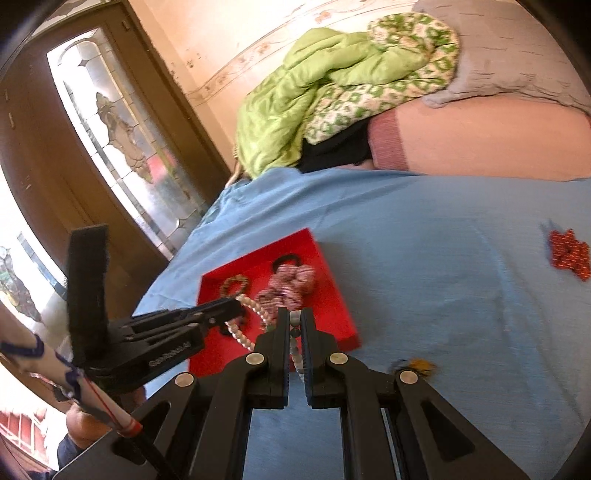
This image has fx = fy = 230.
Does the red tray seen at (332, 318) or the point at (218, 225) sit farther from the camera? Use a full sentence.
Between the point at (218, 225) and the red tray seen at (332, 318), the one that lies farther from the camera is the point at (218, 225).

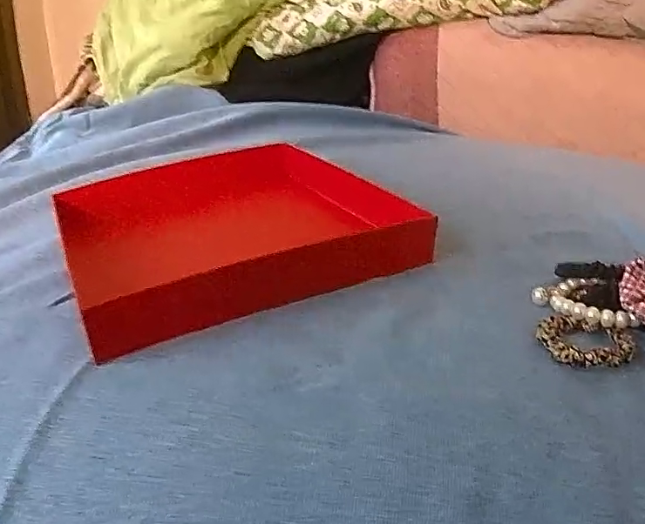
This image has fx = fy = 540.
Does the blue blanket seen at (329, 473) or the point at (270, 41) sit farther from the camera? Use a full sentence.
Between the point at (270, 41) and the blue blanket seen at (329, 473), the one that lies farther from the camera is the point at (270, 41).

